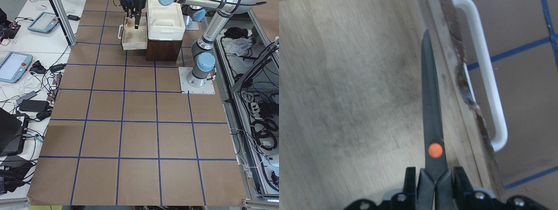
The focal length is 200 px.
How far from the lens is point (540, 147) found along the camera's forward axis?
1.273 feet

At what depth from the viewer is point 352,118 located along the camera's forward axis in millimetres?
228

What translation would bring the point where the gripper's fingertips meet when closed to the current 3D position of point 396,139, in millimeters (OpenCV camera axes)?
(-40, -18, 80)

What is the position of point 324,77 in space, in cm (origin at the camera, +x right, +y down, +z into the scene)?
(-10.2, -3.0, 21.7)

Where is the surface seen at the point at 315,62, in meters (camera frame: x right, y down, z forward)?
(-0.110, -0.046, 0.214)

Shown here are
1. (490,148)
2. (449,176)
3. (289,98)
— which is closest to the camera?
(449,176)

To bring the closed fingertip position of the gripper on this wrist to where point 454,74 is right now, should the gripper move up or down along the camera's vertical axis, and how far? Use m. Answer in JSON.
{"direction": "up", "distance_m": 0.088}

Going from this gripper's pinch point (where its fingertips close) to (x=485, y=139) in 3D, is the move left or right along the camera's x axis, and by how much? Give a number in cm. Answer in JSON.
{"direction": "right", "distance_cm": 4.9}

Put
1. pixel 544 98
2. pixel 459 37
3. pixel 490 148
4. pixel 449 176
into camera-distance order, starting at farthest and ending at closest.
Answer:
1. pixel 544 98
2. pixel 490 148
3. pixel 459 37
4. pixel 449 176

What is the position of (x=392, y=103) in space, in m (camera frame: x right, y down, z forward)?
(-0.030, -0.003, 0.235)

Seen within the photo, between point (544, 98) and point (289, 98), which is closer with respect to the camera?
point (289, 98)

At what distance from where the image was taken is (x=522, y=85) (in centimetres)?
36.4

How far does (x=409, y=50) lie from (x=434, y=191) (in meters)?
0.15

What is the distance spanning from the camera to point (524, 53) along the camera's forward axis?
0.35 meters

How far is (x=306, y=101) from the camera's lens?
0.712ft

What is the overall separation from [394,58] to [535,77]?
0.894ft

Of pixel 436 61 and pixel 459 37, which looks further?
pixel 436 61

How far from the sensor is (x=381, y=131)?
236 mm

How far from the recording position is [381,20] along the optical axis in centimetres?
22.1

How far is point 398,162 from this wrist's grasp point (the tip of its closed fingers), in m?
0.09

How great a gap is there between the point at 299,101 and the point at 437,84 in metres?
0.15

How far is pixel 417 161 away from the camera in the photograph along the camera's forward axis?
9.80 inches

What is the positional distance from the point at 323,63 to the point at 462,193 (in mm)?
186

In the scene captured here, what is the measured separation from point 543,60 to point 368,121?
32.4 centimetres

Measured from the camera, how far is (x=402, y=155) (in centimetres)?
24.5

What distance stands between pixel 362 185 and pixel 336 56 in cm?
15.1
